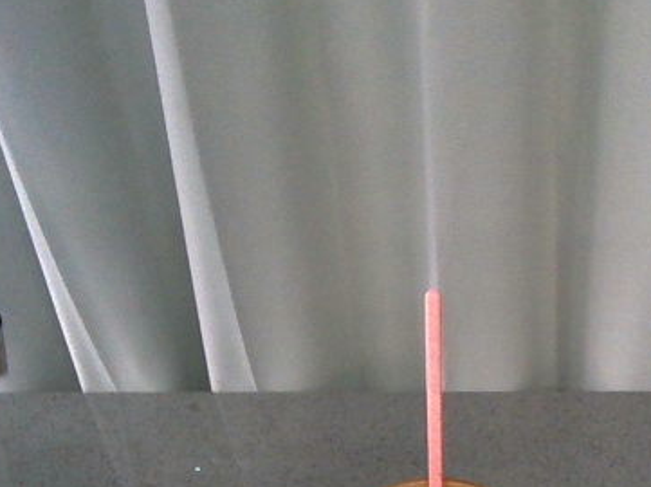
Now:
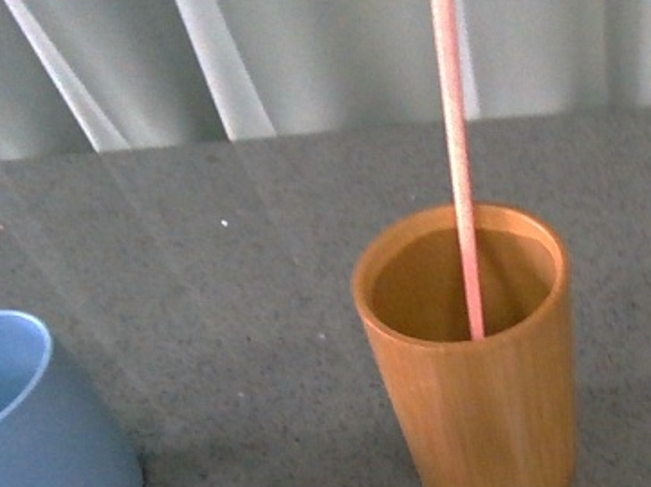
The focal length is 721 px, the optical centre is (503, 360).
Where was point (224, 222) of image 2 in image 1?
[197, 468]
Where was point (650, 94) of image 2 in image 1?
[594, 382]
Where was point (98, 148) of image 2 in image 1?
[85, 389]
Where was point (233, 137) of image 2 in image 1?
[216, 390]
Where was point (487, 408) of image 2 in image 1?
out of view
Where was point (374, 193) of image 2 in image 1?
[342, 452]
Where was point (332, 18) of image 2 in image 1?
[324, 300]
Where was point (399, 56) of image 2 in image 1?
[377, 334]
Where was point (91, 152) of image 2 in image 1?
[77, 392]
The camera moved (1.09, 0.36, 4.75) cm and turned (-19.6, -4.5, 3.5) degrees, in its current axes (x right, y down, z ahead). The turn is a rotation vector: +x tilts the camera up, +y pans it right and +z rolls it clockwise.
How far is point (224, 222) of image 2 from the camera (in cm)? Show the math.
Match in image 1: (197, 468)
Lens distortion: small
With the camera's turn undone = (197, 468) rotated by (19.6, 4.5, -3.5) degrees = (261, 236)
Parallax in x = 261 − 224 = 37 px
Pixels from centre = 261 − 503 = -242 px
Depth = (focal length × move right − pixels from centre × move ahead) / parallax = (721 × 1.09 − (-242) × 4.75) / 37 = (785.89 − (-1149.5)) / 37 = 1935.39 / 37 = 52.3 cm
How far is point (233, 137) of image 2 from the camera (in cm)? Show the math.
Match in image 1: (216, 390)
Lens distortion: small
With the camera's turn undone = (216, 390) rotated by (19.6, 4.5, -3.5) degrees = (265, 156)
Parallax in x = 265 − 233 = 32 px
Pixels from centre = 265 − 503 = -238 px
Depth = (focal length × move right − pixels from centre × move ahead) / parallax = (721 × 1.09 − (-238) × 4.75) / 32 = (785.89 − (-1130.5)) / 32 = 1916.39 / 32 = 59.9 cm
